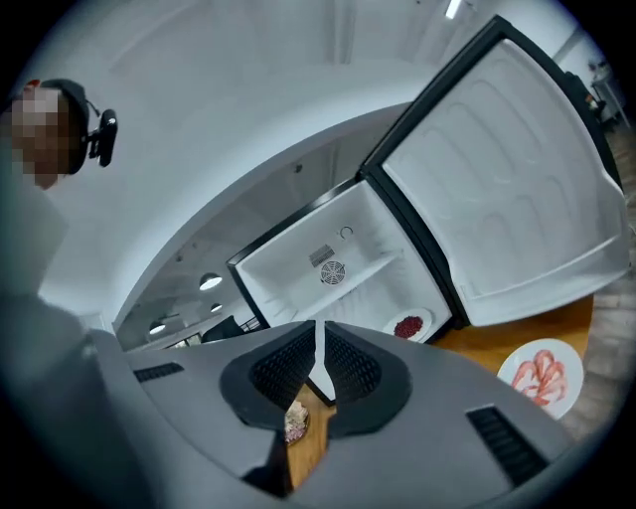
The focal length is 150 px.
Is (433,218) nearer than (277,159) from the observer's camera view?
Yes

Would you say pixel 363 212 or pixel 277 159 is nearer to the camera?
pixel 363 212

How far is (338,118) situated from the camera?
1.242 metres

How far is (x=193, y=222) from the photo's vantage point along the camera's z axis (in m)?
1.213

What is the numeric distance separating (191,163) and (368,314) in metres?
2.159

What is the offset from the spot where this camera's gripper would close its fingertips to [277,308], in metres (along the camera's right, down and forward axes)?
(-0.103, 0.102, 0.275)

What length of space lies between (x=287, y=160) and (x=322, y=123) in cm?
52.1

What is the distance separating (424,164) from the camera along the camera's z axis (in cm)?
21.3

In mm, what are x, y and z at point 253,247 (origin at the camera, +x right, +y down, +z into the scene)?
(-152, -10, 337)

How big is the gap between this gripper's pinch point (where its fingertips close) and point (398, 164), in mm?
305

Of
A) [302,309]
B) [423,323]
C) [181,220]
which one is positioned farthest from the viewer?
[181,220]

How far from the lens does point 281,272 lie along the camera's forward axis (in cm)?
52.4

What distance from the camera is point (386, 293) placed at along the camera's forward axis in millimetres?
513

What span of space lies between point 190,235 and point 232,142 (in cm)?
107.7

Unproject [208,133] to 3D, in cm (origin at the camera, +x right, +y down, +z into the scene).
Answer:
(-132.6, -141.0, 128.2)

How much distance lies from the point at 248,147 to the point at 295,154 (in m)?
0.476

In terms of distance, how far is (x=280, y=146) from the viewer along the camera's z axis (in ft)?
3.984

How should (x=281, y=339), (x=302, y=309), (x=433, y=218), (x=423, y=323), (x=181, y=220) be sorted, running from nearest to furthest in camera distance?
(x=281, y=339) < (x=433, y=218) < (x=423, y=323) < (x=302, y=309) < (x=181, y=220)

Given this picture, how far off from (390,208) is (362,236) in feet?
0.709

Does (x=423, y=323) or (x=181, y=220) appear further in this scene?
(x=181, y=220)

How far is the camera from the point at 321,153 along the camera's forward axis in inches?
103.39

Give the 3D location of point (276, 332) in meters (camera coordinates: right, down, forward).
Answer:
(-0.027, 0.052, 0.088)

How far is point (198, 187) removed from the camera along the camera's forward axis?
120.6 cm

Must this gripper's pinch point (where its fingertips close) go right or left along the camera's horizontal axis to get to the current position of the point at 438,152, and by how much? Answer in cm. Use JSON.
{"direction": "right", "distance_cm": 20.9}

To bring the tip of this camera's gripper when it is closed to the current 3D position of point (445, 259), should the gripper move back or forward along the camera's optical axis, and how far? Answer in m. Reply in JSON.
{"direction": "forward", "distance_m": 0.145}

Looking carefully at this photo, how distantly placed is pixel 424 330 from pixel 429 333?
1.6 centimetres

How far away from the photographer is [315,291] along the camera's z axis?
523mm
